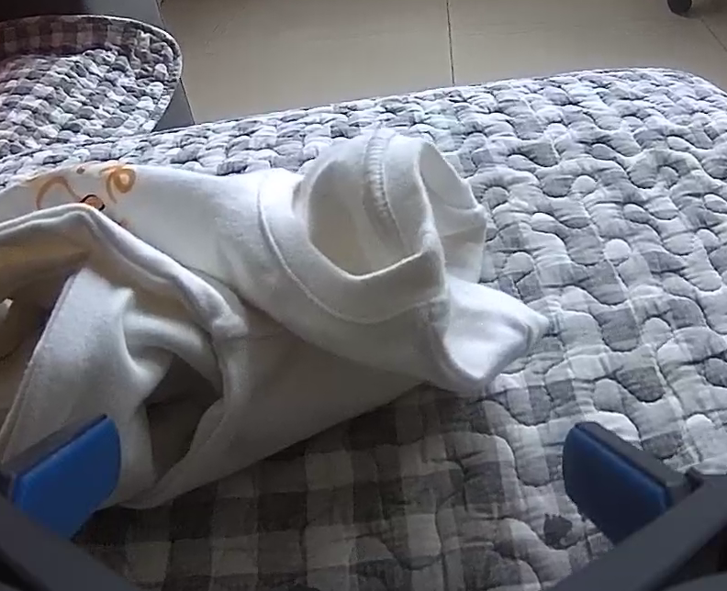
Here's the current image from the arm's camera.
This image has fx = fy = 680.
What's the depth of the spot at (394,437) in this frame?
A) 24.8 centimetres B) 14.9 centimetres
A) 24.8 centimetres
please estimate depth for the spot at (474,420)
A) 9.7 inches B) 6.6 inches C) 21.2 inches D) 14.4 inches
A) 9.7 inches
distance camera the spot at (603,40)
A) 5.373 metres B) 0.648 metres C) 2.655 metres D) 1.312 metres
D) 1.312 metres
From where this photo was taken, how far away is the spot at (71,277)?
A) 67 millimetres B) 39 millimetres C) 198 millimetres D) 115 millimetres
C) 198 millimetres
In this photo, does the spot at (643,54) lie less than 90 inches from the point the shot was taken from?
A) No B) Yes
B) Yes
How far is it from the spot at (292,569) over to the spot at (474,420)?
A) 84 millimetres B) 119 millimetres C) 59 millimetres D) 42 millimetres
A) 84 millimetres
